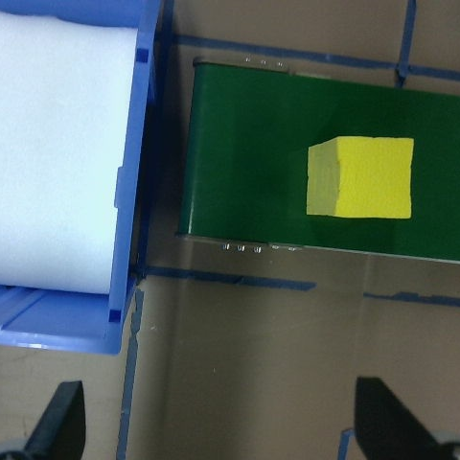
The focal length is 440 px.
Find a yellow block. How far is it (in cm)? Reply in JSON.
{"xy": [360, 179], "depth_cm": 32.1}
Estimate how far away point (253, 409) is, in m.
0.476
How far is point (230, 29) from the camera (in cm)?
44.5
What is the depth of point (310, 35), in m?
0.448
